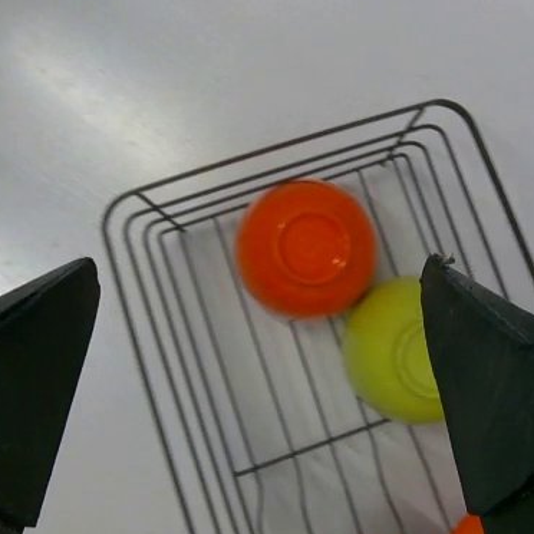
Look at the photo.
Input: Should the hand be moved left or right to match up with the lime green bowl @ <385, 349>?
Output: right
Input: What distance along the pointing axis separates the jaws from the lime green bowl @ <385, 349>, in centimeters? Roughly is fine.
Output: 9
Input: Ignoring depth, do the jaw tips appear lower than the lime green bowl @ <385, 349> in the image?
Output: no
